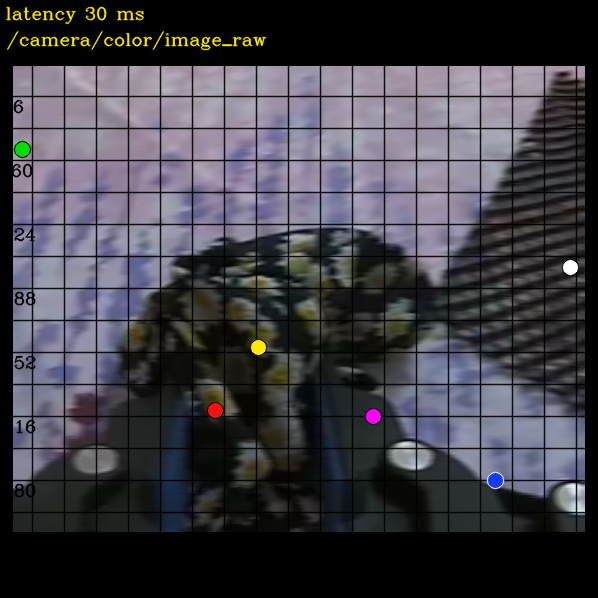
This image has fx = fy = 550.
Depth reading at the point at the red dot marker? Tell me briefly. Estimated at 9.4 centimetres.
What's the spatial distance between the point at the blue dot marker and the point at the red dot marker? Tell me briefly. The distance is about 7.8 centimetres.
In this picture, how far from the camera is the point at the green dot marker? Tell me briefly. 18.2 centimetres, roughly.
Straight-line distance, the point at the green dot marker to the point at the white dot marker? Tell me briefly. It's about 19.9 centimetres.
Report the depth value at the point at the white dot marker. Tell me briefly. The depth is 16.5 centimetres.
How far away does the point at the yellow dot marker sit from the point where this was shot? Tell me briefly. That's 9.6 centimetres.
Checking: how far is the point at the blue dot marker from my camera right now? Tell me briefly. Looks like 12.9 centimetres.
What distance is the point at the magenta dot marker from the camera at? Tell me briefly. 9.2 centimetres, roughly.
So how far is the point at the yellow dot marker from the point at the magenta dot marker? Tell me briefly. Close to 2.3 centimetres.
